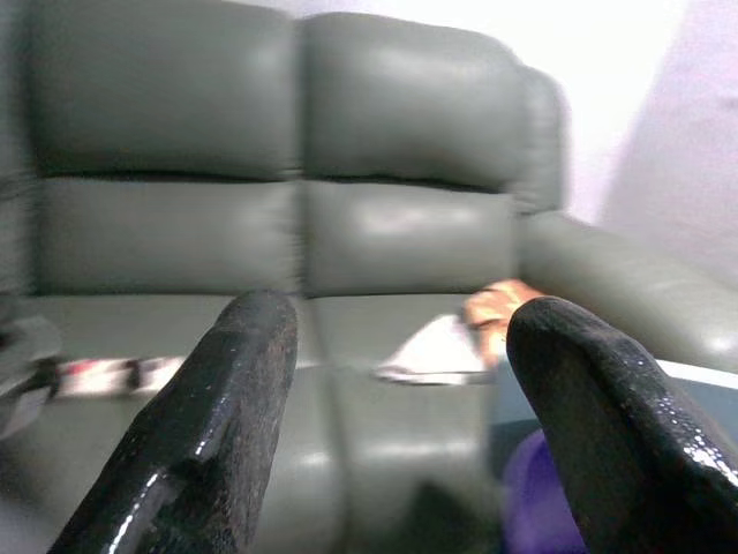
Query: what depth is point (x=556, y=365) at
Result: 3.3 in
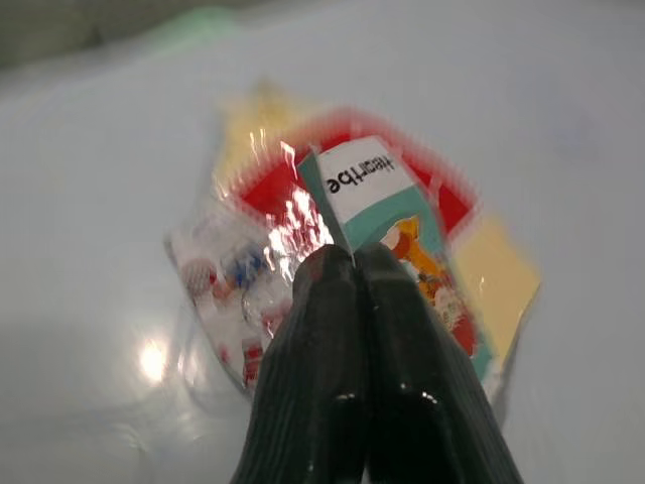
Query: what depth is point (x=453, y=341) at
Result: 2.5 in
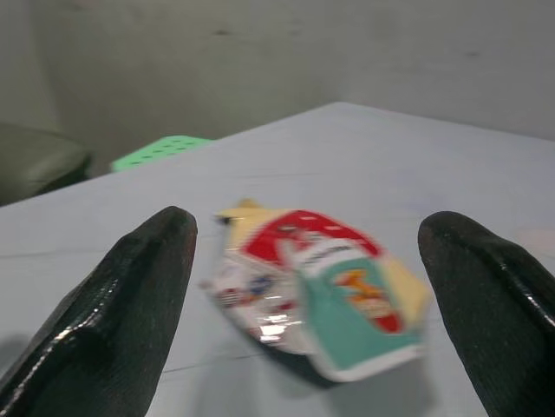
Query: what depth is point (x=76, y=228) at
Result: 10.8 in
